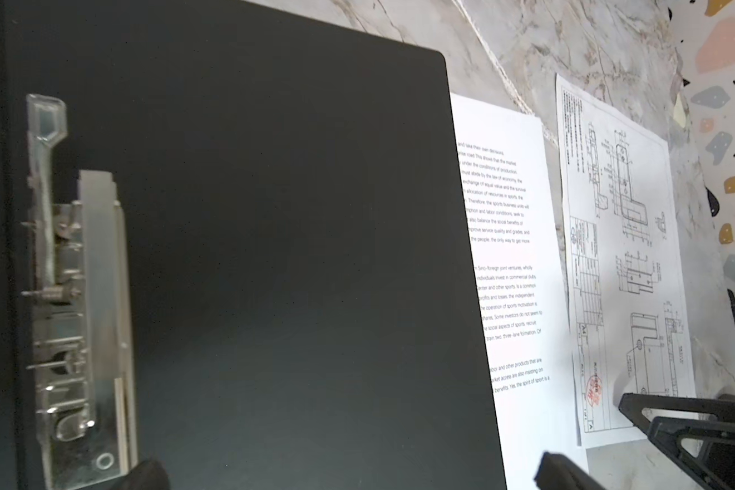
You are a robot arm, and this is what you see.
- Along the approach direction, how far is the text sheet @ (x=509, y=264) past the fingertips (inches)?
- about 7.1 inches
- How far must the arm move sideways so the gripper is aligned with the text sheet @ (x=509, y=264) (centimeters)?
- right 11.5 centimeters
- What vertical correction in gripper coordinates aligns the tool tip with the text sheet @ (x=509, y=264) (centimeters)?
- down 3.1 centimeters
